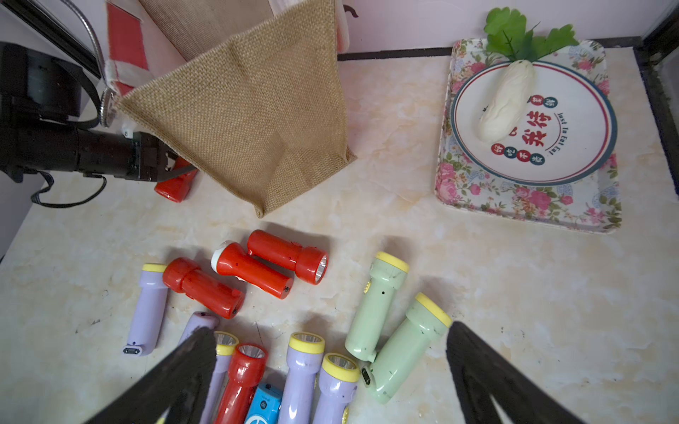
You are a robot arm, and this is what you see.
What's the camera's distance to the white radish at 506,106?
0.326 m
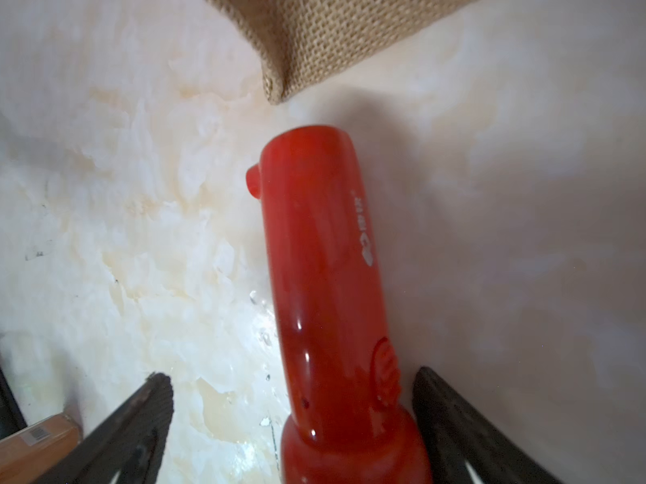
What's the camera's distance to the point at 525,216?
0.087 m
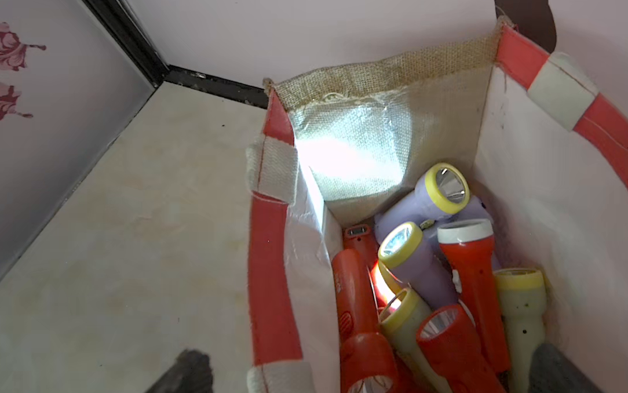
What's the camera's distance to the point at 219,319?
0.469 m
